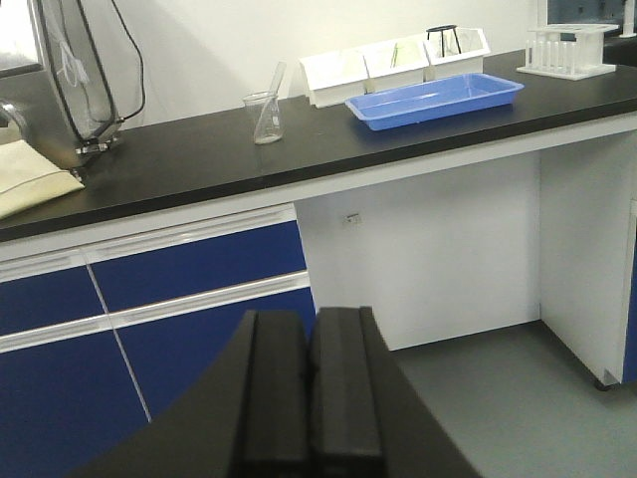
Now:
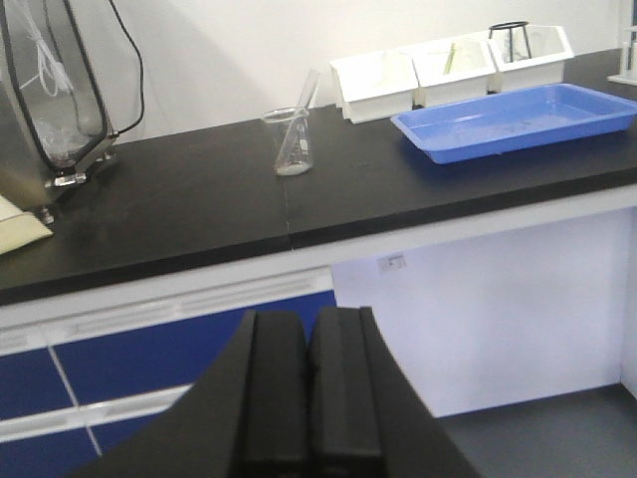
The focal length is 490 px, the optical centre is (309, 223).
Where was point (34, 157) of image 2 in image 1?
[68, 130]
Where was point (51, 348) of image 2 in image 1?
[88, 266]
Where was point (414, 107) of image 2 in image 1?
[366, 93]
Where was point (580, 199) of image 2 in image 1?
[468, 150]
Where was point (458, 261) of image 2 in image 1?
[403, 218]
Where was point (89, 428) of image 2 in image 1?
[115, 330]
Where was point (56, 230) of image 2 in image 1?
[86, 185]
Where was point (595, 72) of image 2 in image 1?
[509, 65]
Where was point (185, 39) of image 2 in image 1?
[178, 41]
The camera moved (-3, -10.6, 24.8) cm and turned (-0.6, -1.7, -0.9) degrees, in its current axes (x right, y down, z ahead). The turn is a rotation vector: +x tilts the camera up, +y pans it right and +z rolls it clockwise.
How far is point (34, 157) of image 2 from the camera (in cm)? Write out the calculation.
In image 1: (68, 130)
Lens distortion: small
Without the rotation = (68, 130) rotated by (0.6, 1.7, 0.9) degrees = (87, 122)
Disparity in x = 87 - 34 = 53 px
Pixels from centre = 87 - 309 = -222 px
Depth = (focal length · move right - pixels from centre · move ahead) / disparity = (490 · (-3) - (-222) · 24.8) / 53 = (-1470 - (-5505.6)) / 53 = 4035.6 / 53 = 76.1 cm
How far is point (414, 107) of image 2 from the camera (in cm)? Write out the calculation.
In image 1: (366, 93)
Lens distortion: small
Without the rotation = (366, 93) rotated by (0.6, 1.7, 0.9) degrees = (383, 88)
Disparity in x = 383 - 414 = -31 px
Pixels from centre = 383 - 309 = 74 px
Depth = (focal length · move right - pixels from centre · move ahead) / disparity = (490 · (-3) - 74 · 24.8) / (-31) = (-1470 - 1835.2) / (-31) = -3305.2 / (-31) = 106.6 cm
